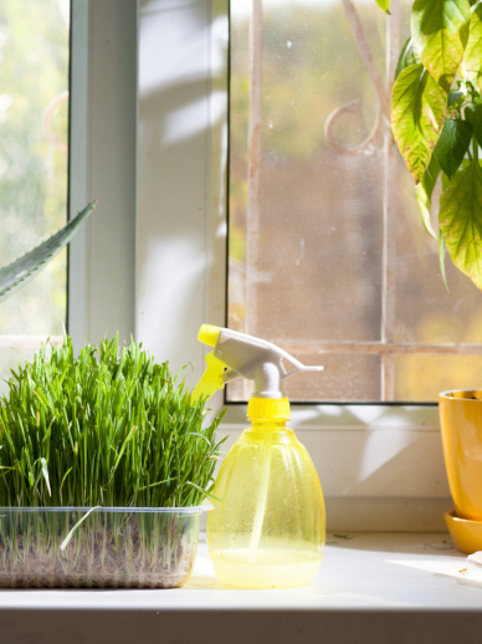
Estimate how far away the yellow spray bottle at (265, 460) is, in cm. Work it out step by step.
Edges: (255, 337), (262, 587)
Real size ≈ 19.9 cm
Size in the image = √((262 - 255)² + (587 - 337)²) = 250 px
Focal length ≈ 2070 px
Depth = focal length × real size / size in the image = 2070 × 19.9 / 250 = 164.8 cm
